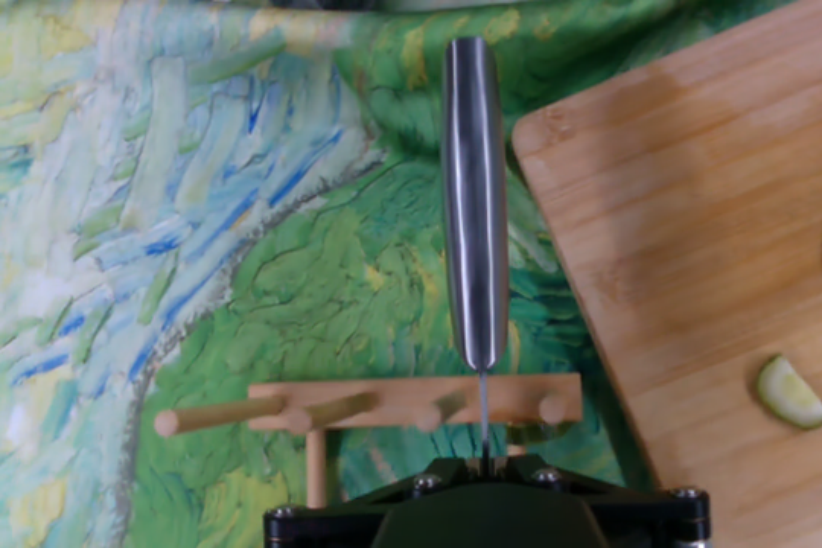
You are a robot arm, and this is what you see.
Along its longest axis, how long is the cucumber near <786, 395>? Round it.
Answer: 3 centimetres
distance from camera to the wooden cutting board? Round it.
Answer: 32 centimetres
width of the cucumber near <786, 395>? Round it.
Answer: 2 centimetres
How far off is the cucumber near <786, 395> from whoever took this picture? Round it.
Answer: 30 centimetres
